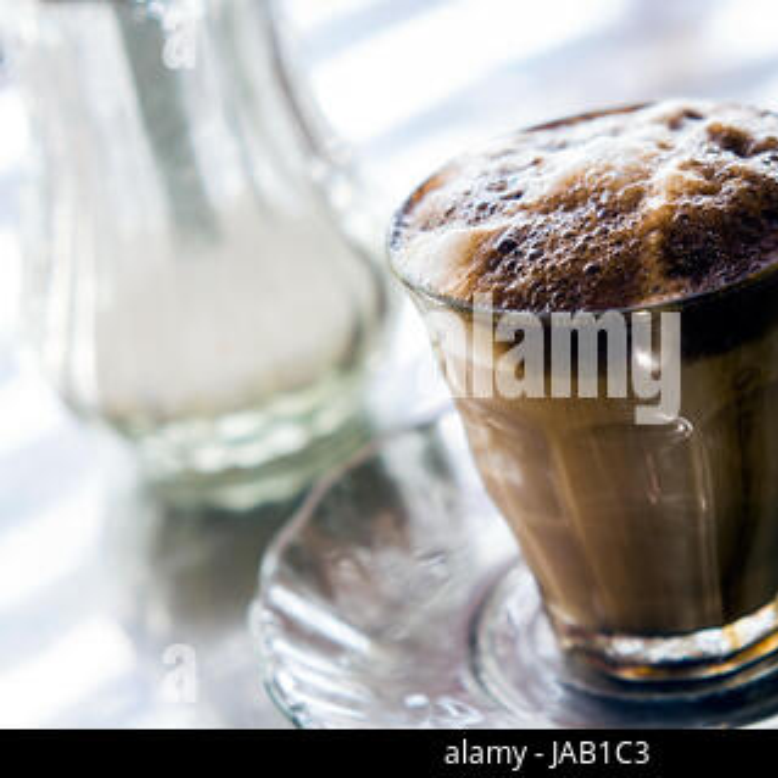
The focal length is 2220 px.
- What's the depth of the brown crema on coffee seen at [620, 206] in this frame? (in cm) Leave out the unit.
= 36.1
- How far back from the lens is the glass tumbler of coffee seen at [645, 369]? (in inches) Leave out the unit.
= 13.9
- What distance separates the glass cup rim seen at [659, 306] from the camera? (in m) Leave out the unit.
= 0.341
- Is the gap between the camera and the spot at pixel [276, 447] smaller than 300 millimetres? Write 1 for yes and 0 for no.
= 0
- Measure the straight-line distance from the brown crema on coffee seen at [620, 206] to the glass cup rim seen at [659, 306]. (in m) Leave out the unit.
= 0.027
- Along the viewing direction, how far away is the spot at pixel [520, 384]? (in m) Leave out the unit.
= 0.364
